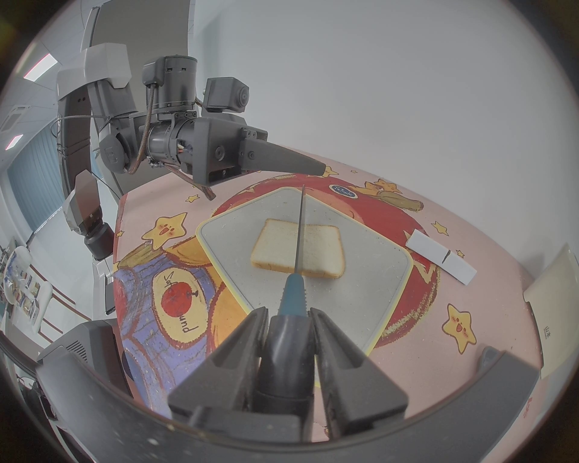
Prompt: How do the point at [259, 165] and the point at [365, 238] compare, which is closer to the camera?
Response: Closer: the point at [259, 165]

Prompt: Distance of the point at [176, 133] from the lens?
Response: Close to 11.6 cm.

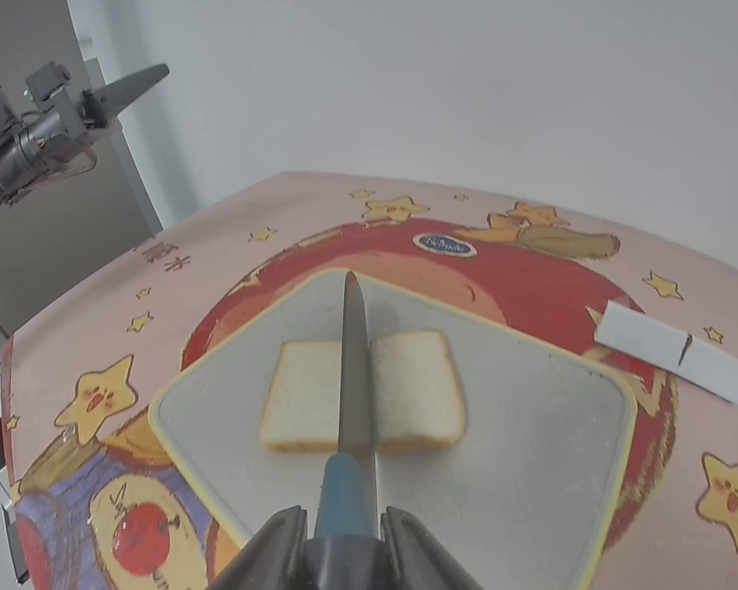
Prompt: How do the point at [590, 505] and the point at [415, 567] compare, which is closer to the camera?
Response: Closer: the point at [415, 567]

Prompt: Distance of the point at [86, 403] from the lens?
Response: Close to 18.9 cm.

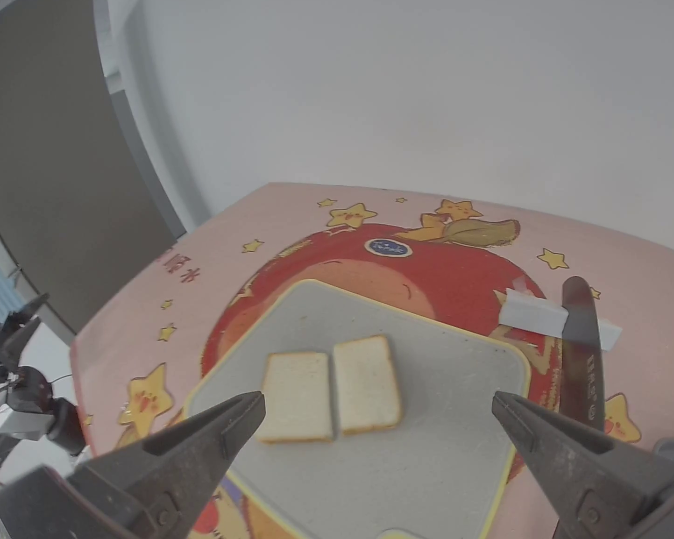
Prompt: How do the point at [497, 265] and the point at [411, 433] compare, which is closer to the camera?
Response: Closer: the point at [411, 433]

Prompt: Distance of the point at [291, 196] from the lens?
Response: Close to 52.3 cm.

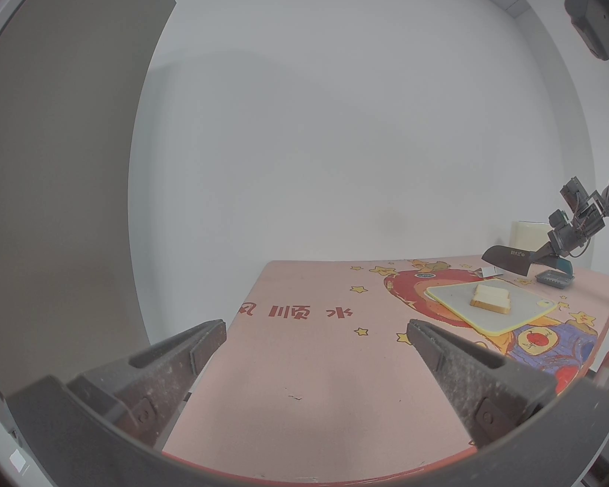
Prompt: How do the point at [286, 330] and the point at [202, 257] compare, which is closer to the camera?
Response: Closer: the point at [286, 330]

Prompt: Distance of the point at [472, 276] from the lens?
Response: Close to 42.9 cm.

